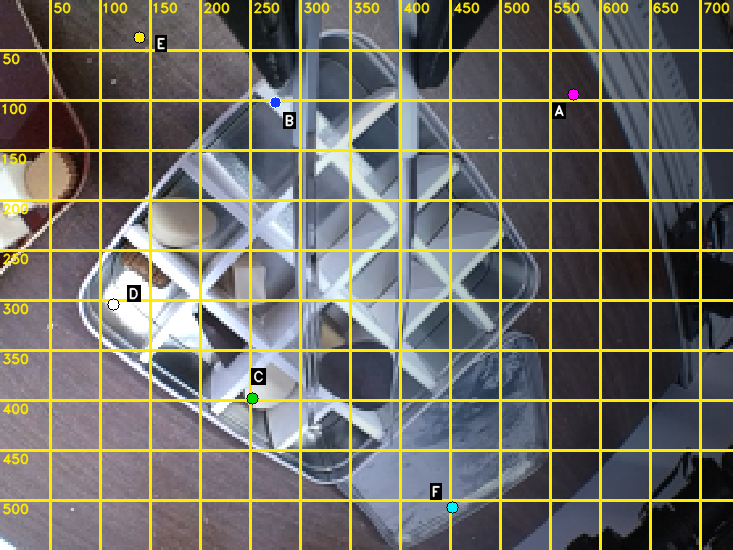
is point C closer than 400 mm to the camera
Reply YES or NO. YES.
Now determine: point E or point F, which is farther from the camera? Of the pair point E and point F, the one farther out is point F.
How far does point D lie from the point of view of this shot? The distance between the camera and point D comes out to 176 mm.
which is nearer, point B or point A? In this photo, of point B and point A, the one closer to the camera is point B.
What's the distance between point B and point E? A string stretched from point B to point E would measure 103 mm.
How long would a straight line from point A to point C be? The direct distance between point A and point C works out to 311 mm.
